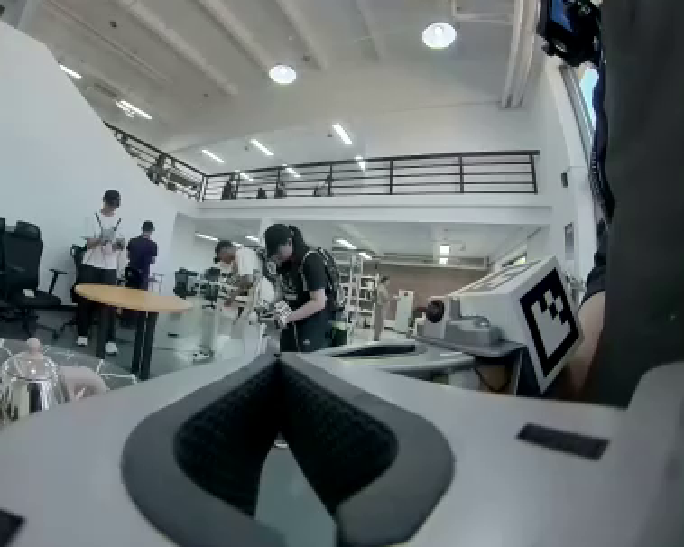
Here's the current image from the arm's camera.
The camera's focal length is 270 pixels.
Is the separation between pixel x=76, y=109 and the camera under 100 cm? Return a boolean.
false
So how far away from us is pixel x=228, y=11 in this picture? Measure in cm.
358.4 cm
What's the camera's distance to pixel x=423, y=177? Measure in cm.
509.5 cm
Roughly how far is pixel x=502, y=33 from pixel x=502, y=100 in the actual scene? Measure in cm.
126.3 cm
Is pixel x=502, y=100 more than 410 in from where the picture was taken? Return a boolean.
false
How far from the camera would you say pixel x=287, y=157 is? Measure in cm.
802.6 cm
